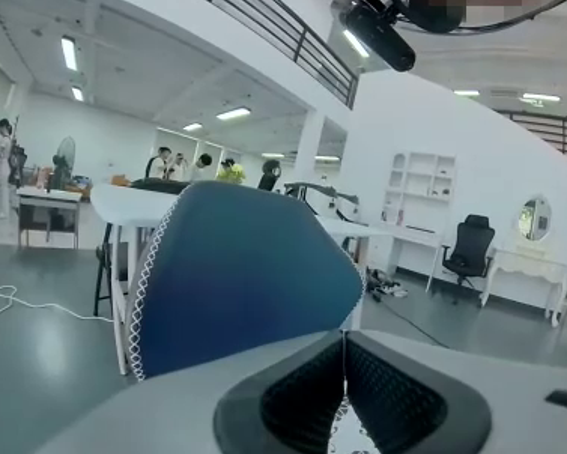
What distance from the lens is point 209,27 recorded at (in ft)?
6.46

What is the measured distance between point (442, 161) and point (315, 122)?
200.7cm

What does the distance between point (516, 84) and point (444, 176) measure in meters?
5.66

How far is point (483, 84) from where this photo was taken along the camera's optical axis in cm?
433.9

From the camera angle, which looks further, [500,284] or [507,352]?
[500,284]

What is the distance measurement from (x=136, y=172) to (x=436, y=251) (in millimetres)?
7196

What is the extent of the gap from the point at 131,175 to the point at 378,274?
6.62m

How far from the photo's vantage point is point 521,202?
6.084 feet

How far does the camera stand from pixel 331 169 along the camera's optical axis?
6.24 meters

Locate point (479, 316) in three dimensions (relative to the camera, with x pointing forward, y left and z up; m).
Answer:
(1.696, -1.958, -0.968)

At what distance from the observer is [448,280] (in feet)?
8.32

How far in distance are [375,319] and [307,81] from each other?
3243 mm

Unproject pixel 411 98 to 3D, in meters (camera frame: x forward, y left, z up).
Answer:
(2.891, -1.929, 2.072)

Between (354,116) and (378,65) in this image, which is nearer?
(354,116)

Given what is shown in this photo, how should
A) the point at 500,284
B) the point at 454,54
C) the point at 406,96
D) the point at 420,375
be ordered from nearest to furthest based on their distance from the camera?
the point at 420,375, the point at 500,284, the point at 406,96, the point at 454,54

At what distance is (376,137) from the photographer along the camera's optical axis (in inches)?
130.20

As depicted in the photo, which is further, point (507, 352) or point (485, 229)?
point (485, 229)

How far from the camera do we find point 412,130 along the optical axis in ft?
9.42

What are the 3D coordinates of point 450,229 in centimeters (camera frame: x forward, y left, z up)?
(248.4, -219.8, -4.0)

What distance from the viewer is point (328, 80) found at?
3479 millimetres

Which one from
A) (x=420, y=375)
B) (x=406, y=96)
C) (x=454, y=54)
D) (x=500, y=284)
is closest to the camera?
(x=420, y=375)

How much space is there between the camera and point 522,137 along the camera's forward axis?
179.0cm

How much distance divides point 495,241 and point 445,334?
1.66m
